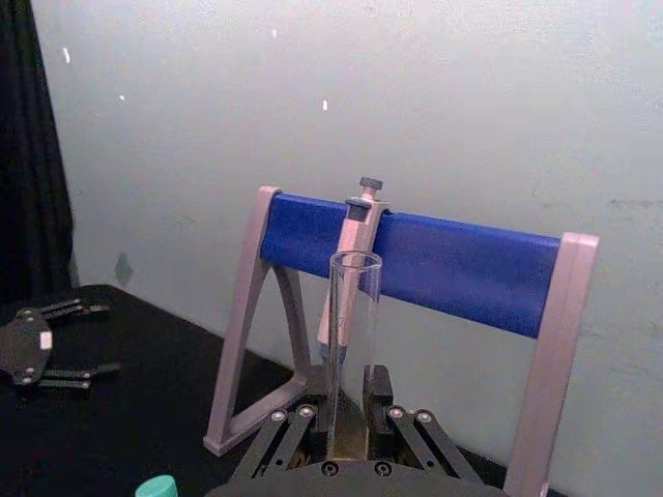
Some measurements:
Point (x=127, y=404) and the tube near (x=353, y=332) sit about 46.6 cm from each other.
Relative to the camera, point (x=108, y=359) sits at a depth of 58.3 cm.
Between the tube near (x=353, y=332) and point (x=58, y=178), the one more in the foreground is the tube near (x=353, y=332).
